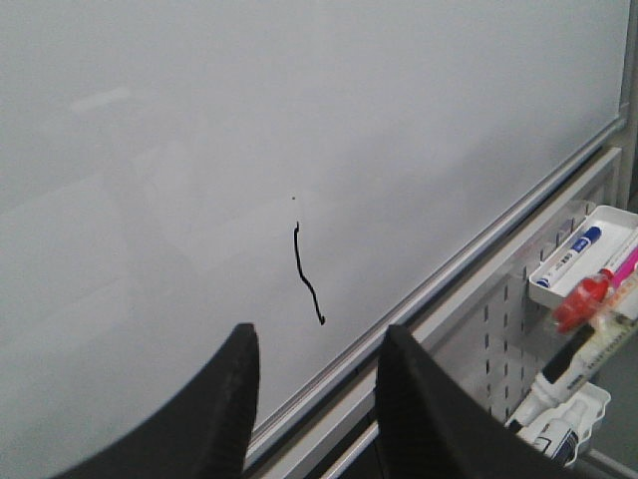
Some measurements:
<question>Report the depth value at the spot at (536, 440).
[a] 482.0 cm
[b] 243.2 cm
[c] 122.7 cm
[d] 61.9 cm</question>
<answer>d</answer>
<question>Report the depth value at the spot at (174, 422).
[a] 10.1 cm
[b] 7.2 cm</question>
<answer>b</answer>
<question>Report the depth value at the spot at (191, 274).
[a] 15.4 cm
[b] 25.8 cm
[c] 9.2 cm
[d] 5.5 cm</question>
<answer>b</answer>
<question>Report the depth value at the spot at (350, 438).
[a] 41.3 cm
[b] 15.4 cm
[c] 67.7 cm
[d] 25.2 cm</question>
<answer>a</answer>
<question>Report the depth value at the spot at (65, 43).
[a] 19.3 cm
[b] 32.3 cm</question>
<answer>a</answer>
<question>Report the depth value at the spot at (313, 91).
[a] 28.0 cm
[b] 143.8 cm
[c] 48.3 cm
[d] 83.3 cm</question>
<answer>a</answer>
